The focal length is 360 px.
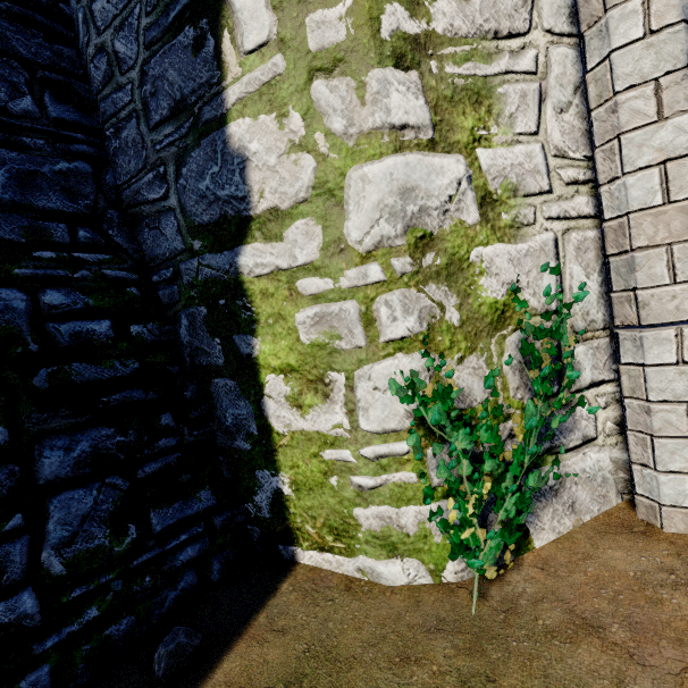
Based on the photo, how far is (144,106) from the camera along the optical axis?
324 cm

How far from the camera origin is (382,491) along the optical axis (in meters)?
2.57

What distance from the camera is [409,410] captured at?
2.48 m

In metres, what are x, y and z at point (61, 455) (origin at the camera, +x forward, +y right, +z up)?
(2.58, -1.97, -0.78)

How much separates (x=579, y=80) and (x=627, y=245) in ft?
4.25

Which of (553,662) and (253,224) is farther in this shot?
(253,224)

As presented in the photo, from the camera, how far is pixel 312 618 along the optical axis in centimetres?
247

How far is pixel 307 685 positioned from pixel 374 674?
38 cm

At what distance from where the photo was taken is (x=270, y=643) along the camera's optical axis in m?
2.34

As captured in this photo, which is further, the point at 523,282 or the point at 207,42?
the point at 207,42

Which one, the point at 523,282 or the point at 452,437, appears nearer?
the point at 452,437

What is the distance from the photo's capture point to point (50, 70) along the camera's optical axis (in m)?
3.64

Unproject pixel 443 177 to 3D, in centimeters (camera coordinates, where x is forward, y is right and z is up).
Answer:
(242, 66, 110)

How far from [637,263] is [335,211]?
6.53 ft

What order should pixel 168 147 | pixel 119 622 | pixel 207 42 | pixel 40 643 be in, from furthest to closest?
pixel 168 147 > pixel 207 42 > pixel 119 622 > pixel 40 643

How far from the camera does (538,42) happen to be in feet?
8.35

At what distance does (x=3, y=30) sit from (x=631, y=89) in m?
5.12

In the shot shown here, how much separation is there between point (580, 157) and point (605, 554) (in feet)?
9.24

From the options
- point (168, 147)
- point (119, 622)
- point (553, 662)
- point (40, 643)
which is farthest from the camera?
point (168, 147)

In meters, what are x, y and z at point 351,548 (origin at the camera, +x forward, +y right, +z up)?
(2.77, 0.06, -1.58)

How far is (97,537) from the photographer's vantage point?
260 cm

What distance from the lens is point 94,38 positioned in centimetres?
346

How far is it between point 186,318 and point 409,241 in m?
2.18
